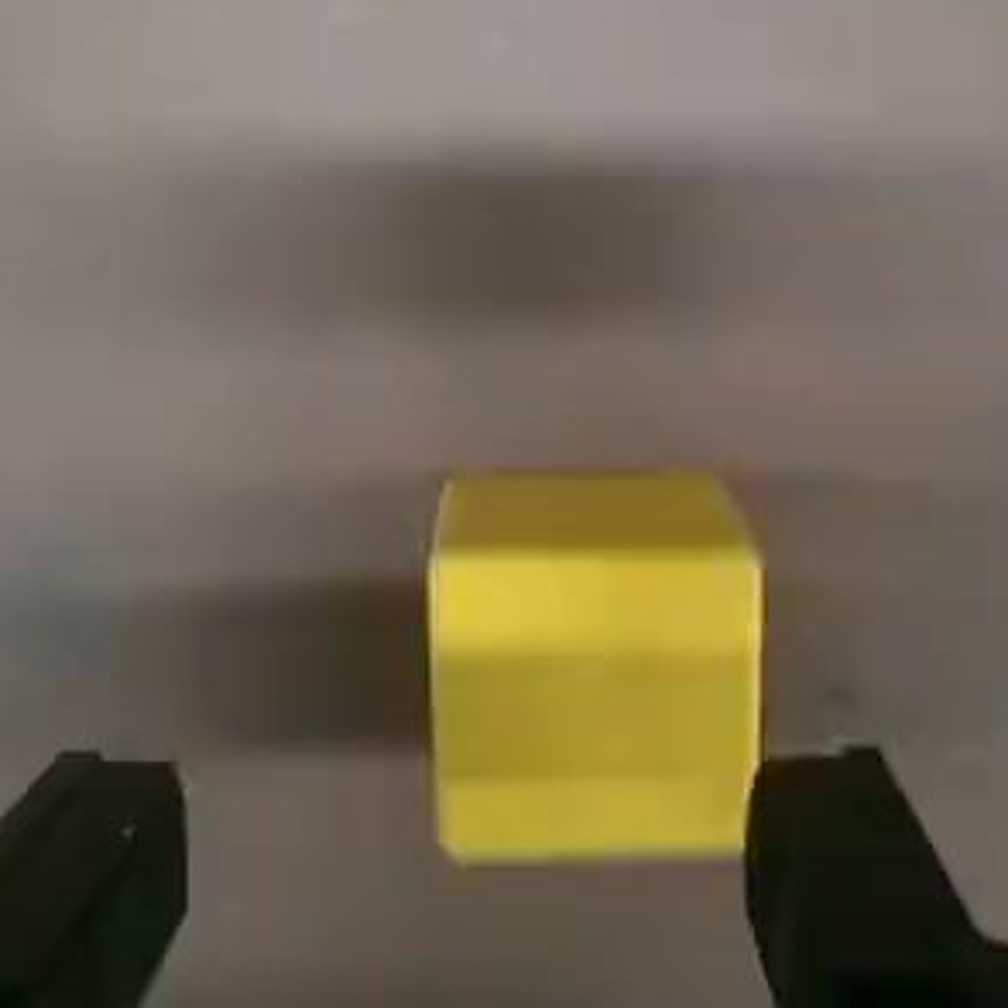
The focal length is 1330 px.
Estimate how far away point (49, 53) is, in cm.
22.8
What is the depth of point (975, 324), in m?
0.242
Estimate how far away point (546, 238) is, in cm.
23.6
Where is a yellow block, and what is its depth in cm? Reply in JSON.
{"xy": [598, 666], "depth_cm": 19.8}
